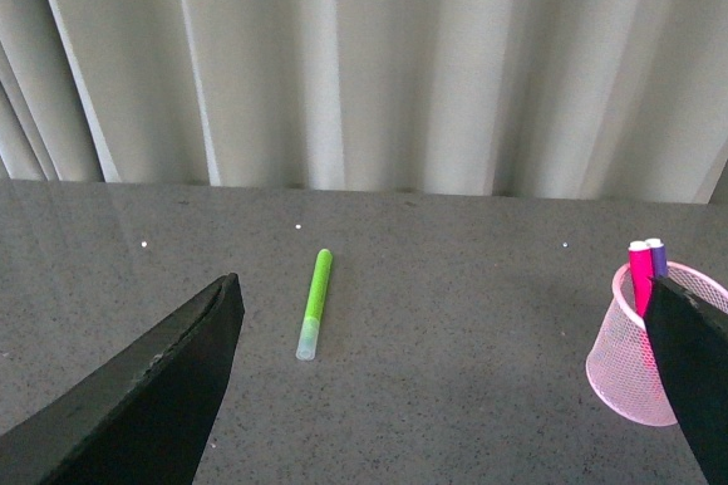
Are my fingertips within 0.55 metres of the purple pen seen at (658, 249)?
Yes
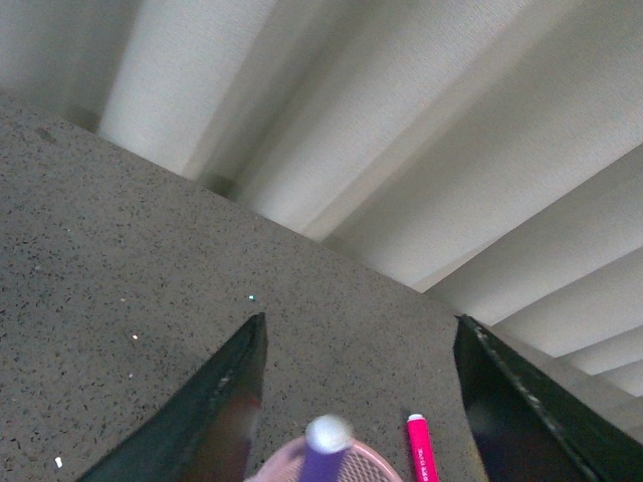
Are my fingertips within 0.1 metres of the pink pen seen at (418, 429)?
No
